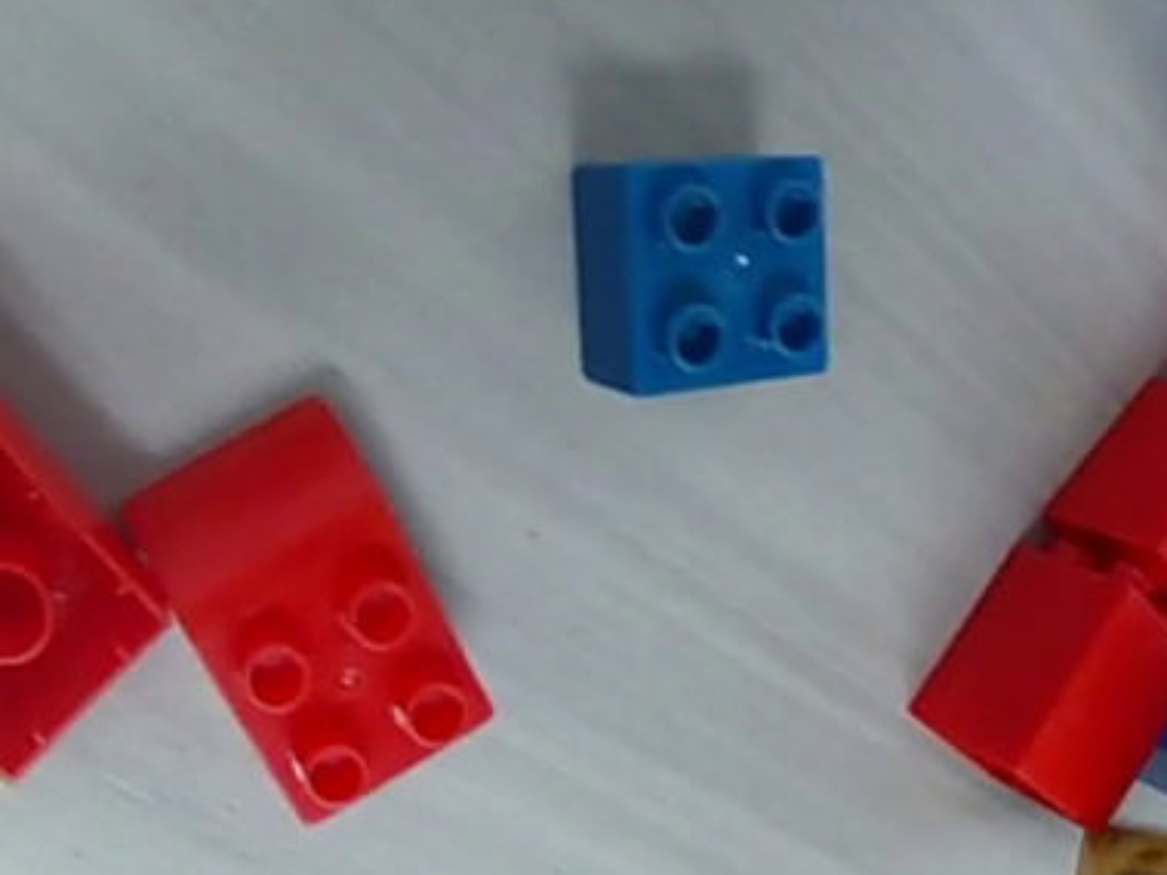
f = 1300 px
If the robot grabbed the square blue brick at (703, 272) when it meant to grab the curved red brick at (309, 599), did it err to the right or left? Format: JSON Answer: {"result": "right"}
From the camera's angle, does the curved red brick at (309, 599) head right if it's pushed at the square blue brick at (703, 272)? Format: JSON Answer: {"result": "yes"}
